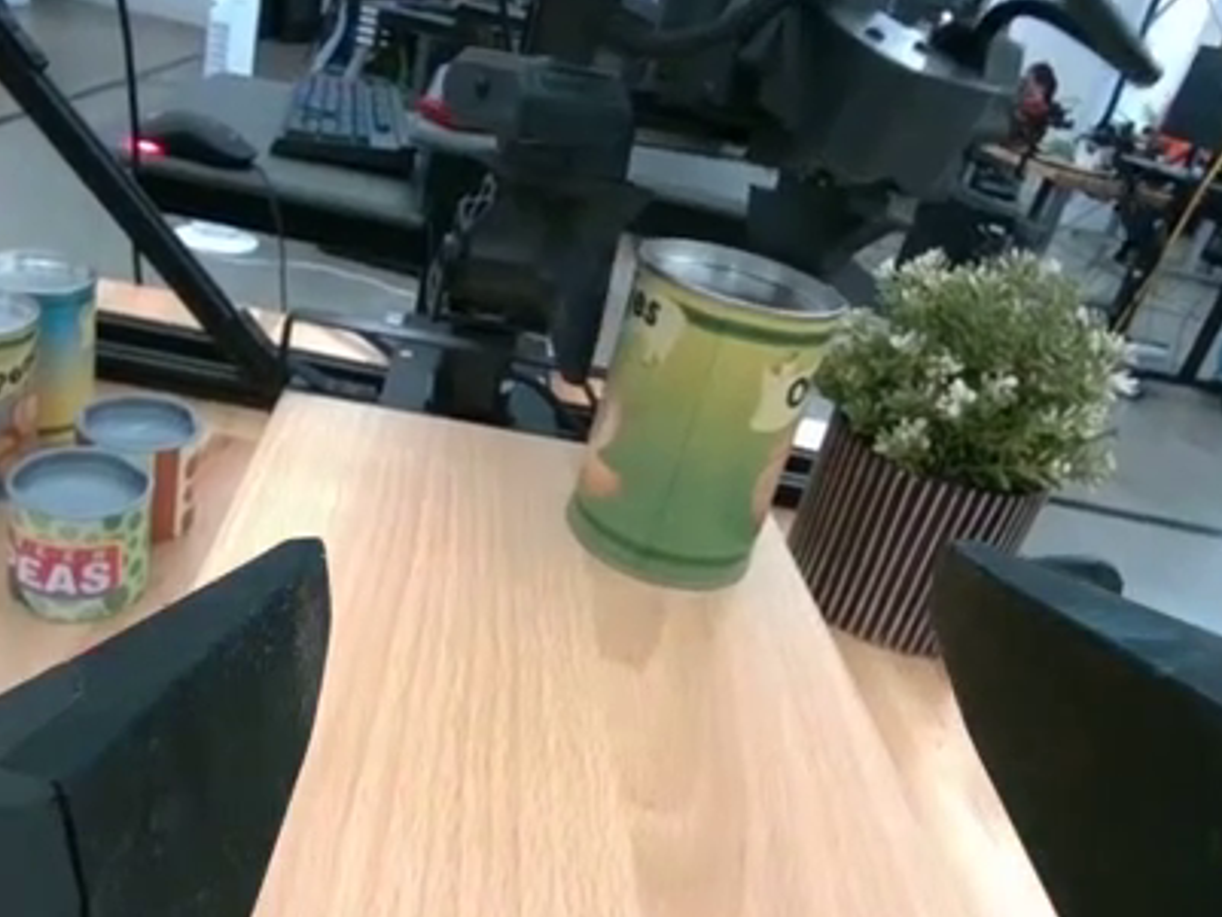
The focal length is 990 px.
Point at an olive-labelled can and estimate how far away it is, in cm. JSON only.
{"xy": [726, 321], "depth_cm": 29.8}
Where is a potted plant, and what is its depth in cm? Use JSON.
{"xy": [970, 373], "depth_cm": 52.9}
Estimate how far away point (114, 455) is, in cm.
48.3
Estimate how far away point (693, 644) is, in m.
0.300
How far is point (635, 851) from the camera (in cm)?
22.2
